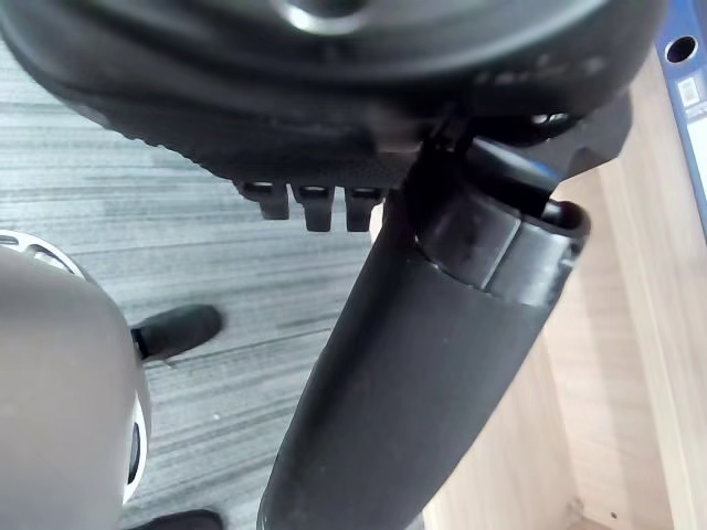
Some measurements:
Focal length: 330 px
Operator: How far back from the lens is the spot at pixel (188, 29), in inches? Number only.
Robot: 1.4
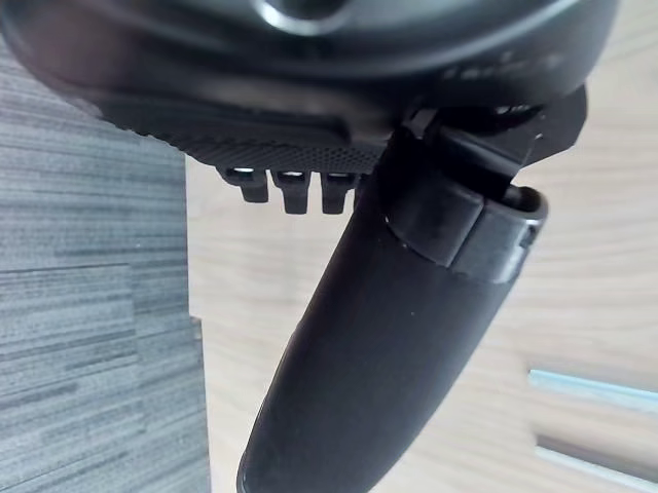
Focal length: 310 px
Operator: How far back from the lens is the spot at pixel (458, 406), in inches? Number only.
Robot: 10.4
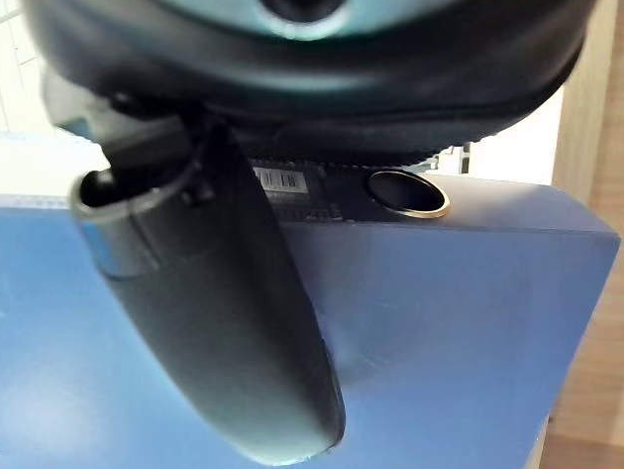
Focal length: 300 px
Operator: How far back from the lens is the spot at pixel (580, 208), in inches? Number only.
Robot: 3.2
